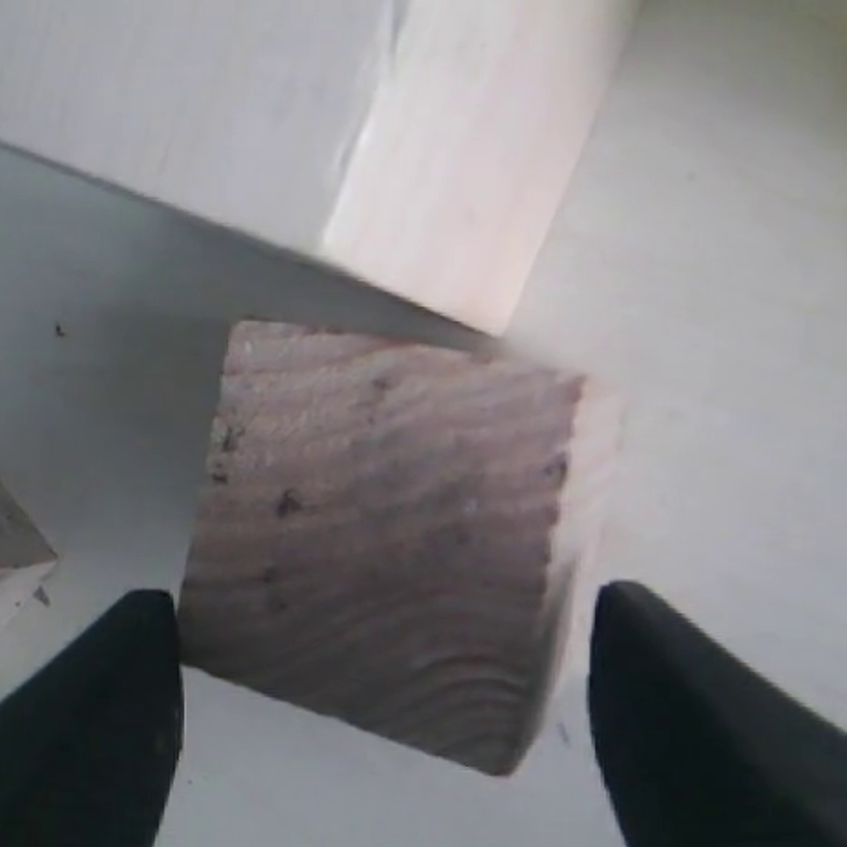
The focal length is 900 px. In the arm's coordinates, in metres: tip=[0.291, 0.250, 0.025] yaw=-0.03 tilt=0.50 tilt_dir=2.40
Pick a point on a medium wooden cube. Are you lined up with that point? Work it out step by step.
Medium wooden cube: pixel (387, 550)
Spot straight below the gripper: (386, 654)
Error right in the picture ≈ 0.003 m
Error up in the picture ≈ 0.015 m
Picture right, in the arm's axes = (cos(yaw), sin(yaw)) = (cos(-0.03), sin(-0.03)) = (1.000, -0.030)
Picture up, in the arm's axes = (-sin(yaw), cos(yaw)) = (0.030, 1.000)
Move = error right · picture right + error up · picture up = 0.003 · (1.000, -0.030) + 0.015 · (0.030, 1.000) = (0.003, 0.015) m
New position = tip + move = (0.291, 0.250) + (0.003, 0.015) = (0.294, 0.265) m
Length of the move = √(0.003² + 0.015²) = 0.015 m
Lined up (within 0.02 m)? 0.015 < 0.02, so yes
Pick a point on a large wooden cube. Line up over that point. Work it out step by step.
Large wooden cube: pixel (252, 128)
Spot straight below the gripper: (386, 654)
Error right in the picture ≈ -0.003 m
Error up in the picture ≈ 0.061 m
Picture right, in the arm's axes = (cos(yaw), sin(yaw)) = (cos(-0.03), sin(-0.03)) = (1.000, -0.030)
Picture up, in the arm's axes = (-sin(yaw), cos(yaw)) = (0.030, 1.000)
Move = error right · picture right + error up · picture up = -0.003 · (1.000, -0.030) + 0.061 · (0.030, 1.000) = (-0.001, 0.061) m
New position = tip + move = (0.291, 0.250) + (-0.001, 0.061) = (0.290, 0.311) m
Length of the move = √((-0.001)² + 0.061²) = 0.061 m
Lined up already (within 0.02 m)? 0.061 ≥ 0.02, so no
